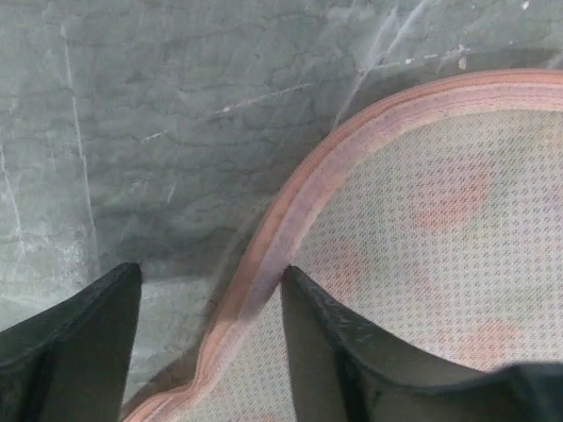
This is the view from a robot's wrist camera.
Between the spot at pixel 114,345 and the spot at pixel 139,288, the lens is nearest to the spot at pixel 114,345.
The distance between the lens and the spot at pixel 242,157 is 14.2 centimetres.
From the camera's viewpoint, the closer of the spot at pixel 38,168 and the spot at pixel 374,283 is the spot at pixel 38,168.
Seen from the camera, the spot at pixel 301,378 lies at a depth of 11.1 centimetres.
